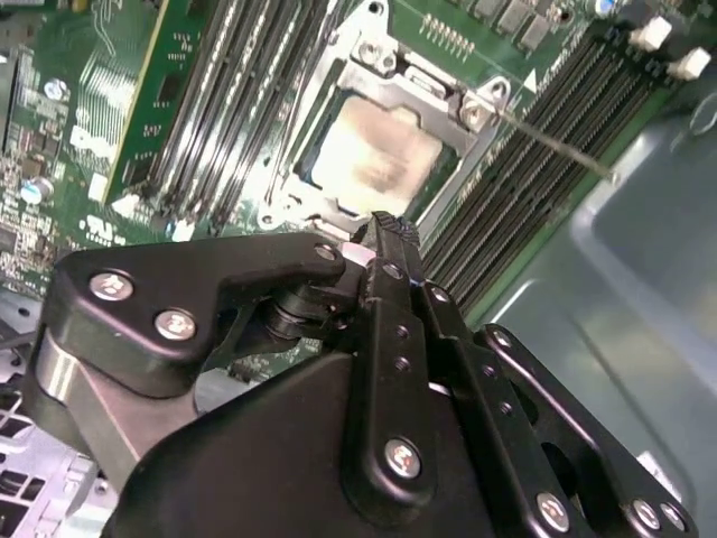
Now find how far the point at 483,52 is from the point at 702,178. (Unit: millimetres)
around 91 mm
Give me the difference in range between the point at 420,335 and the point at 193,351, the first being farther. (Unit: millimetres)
around 29 mm
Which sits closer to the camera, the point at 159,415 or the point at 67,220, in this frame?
the point at 159,415
